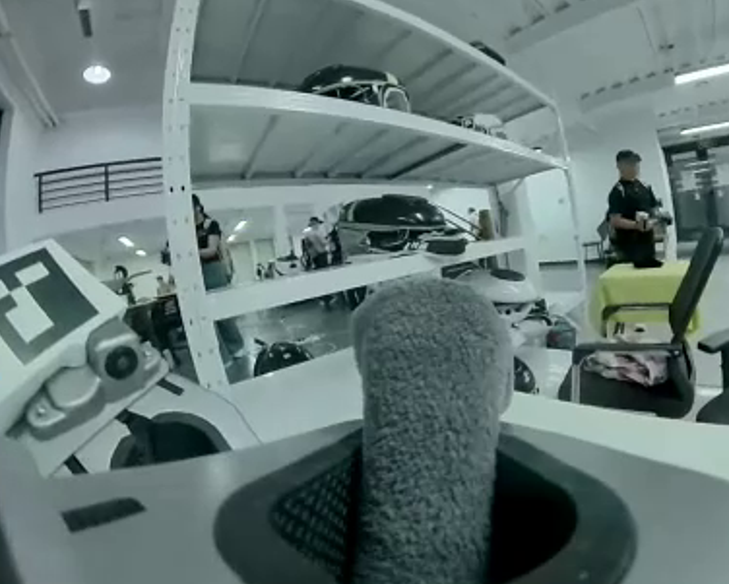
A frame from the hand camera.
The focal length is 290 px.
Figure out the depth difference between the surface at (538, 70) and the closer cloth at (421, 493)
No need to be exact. 96 in
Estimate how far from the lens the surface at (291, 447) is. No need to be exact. 3 in
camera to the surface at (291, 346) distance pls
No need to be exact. 57 in
